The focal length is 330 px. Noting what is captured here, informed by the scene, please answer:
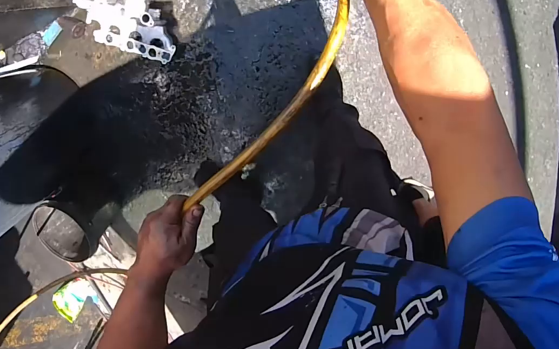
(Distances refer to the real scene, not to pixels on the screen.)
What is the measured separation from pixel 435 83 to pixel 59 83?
4.844ft

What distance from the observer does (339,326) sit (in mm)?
222

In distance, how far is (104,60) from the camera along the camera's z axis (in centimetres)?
119.6

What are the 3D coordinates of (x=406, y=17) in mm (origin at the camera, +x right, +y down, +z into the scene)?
(131, -144, 280)

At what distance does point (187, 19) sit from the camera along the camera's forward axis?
1118 millimetres

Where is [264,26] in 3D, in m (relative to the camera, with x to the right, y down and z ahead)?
(-0.037, -0.527, 1.113)

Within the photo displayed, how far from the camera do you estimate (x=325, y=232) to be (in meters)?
0.54

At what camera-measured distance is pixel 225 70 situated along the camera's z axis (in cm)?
118.8

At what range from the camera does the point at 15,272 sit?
130.6 cm

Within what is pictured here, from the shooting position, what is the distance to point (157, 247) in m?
0.43

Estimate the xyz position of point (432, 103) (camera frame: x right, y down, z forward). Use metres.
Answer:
(0.145, -0.059, 0.281)

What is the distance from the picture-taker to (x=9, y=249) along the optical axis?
1.30m

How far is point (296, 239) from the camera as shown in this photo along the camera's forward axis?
0.55 meters

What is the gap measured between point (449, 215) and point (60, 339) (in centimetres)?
215.2
